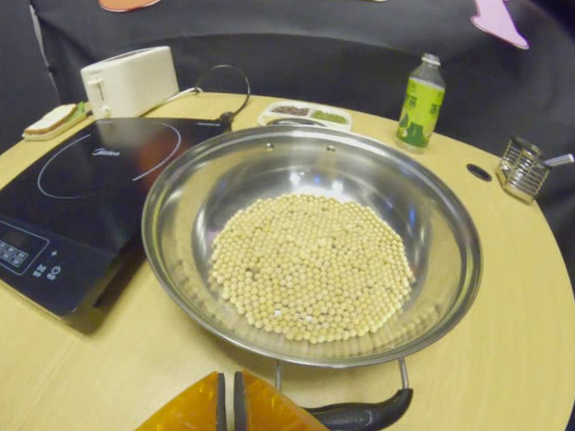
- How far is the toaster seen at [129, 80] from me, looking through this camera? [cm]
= 46.9
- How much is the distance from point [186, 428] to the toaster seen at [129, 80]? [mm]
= 620
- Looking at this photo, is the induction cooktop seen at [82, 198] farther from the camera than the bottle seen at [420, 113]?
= No.
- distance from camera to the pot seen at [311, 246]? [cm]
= 27.4
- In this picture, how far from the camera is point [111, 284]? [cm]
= 22.8
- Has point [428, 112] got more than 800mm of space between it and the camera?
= No.
